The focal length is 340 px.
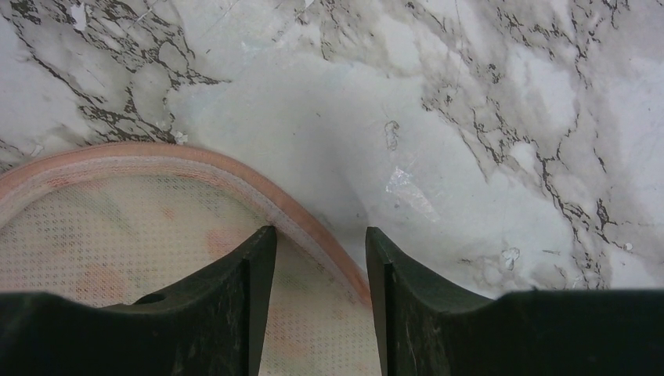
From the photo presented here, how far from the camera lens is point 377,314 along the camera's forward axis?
0.112 m

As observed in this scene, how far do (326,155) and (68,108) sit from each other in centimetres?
10.5

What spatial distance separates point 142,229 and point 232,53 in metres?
0.085

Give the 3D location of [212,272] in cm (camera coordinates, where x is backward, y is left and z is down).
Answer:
(-9.2, 3.3, 2.2)

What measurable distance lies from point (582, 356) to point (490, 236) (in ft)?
0.460

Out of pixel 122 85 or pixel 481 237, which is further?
pixel 481 237

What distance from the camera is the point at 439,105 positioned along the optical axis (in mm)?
141

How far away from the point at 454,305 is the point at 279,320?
0.120 meters

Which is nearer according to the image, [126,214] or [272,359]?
[126,214]

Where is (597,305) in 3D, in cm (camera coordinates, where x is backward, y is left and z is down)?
(-3.3, -2.6, 1.1)

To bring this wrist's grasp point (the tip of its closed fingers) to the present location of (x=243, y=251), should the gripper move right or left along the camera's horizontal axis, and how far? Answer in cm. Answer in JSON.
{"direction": "left", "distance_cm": 2.3}

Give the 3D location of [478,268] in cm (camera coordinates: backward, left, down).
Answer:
(-16.5, -7.0, 3.8)

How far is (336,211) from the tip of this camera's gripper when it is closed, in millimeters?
12

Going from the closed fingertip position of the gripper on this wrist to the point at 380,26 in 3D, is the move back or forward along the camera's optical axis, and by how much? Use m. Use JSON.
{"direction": "back", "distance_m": 0.018}

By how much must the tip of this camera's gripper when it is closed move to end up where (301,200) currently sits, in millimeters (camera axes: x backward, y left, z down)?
(-1, 8, -14)

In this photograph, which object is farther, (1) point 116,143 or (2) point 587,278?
(2) point 587,278

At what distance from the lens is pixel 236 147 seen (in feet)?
0.465

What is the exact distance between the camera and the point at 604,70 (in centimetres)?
14.1

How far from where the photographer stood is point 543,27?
135 millimetres

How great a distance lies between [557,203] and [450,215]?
0.051 m

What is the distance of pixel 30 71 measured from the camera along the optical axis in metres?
0.129

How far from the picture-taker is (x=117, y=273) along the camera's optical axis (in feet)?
0.496

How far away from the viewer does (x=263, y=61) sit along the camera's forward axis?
133mm

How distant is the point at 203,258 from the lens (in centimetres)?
15.5

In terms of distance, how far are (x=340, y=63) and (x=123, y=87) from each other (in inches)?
3.39
